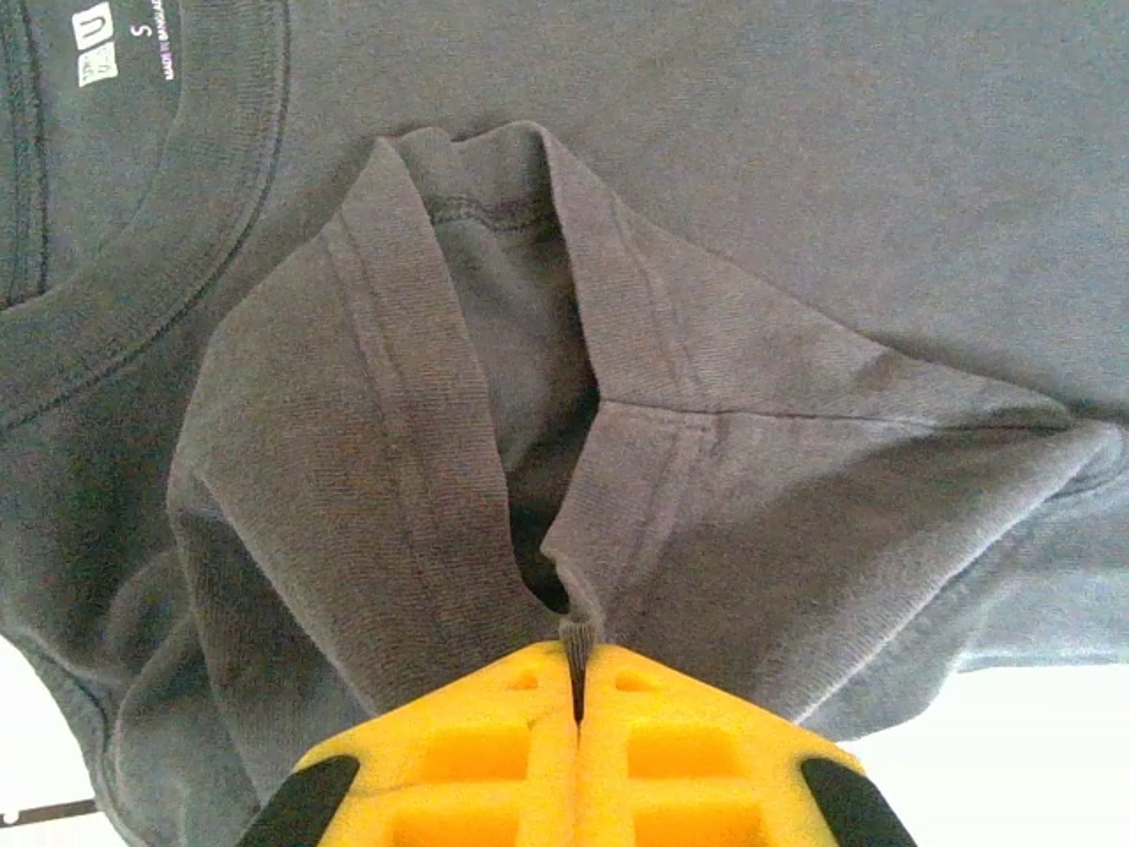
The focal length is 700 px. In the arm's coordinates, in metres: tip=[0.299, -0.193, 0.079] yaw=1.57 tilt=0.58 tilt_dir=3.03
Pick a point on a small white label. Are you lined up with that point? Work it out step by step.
Small white label: at (99, 30)
Going straight down, the gripper lands at: (555, 630)
Error right in the picture ≈ -0.111 m
Error up in the picture ≈ 0.142 m
Picture right, in the arm's axes = (cos(yaw), sin(yaw)) = (cos(1.57), sin(1.57)) = (0.001, 1.000)
Picture up, in the arm's axes = (-sin(yaw), cos(yaw)) = (-1.000, 0.001)
Move = error right * picture right + error up * picture up = -0.111 * (0.001, 1.000) + 0.142 * (-1.000, 0.001) = (-0.142, -0.111) m
Goal = tip + move = (0.299, -0.193) + (-0.142, -0.111) = (0.157, -0.304) m
Distance to move = sqrt((-0.142)^2 + (-0.111)^2) = 0.180 m
Lined up (within 0.02 m)? 0.180 >= 0.02, so no
